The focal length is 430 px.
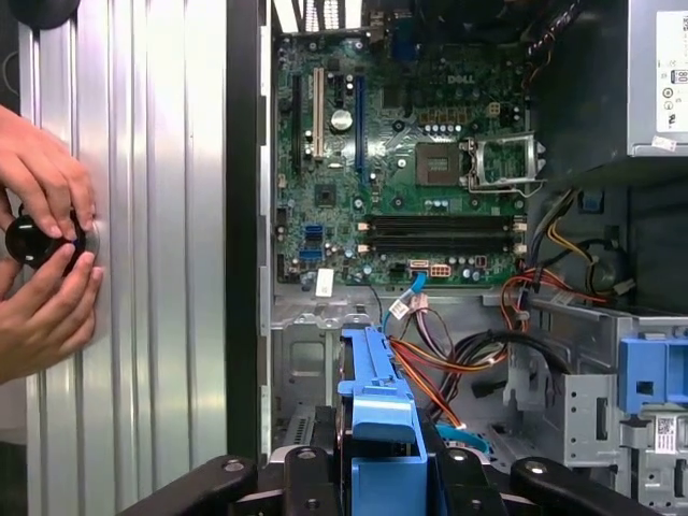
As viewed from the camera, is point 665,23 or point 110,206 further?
point 110,206

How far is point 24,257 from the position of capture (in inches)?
15.56

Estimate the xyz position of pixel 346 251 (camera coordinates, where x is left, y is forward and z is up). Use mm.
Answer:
(-3, 415, 12)

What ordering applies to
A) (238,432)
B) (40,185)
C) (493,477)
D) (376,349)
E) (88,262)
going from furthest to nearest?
(88,262) → (40,185) → (238,432) → (376,349) → (493,477)

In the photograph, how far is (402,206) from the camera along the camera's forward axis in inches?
16.54

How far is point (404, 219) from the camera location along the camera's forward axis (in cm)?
41.6

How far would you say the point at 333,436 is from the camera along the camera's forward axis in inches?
5.01

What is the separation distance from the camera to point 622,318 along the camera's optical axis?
0.275m

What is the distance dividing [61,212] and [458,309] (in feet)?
1.300

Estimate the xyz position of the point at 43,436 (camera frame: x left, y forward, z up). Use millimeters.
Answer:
(316, 442, -182)

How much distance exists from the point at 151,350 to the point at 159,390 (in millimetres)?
43

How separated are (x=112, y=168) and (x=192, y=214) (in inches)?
3.85

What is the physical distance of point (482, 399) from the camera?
0.439m

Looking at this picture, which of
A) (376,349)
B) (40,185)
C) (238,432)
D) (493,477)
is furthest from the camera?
(40,185)

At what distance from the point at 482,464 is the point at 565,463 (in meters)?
0.218

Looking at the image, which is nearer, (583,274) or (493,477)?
(493,477)

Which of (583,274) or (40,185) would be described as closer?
(40,185)

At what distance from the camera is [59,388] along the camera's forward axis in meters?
0.441

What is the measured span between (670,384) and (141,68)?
530 millimetres

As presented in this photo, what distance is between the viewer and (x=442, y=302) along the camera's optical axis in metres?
0.431

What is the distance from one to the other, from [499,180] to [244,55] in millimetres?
258

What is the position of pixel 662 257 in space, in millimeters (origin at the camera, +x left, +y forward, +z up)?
(-285, 375, 6)

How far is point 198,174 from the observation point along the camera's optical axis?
0.438 meters
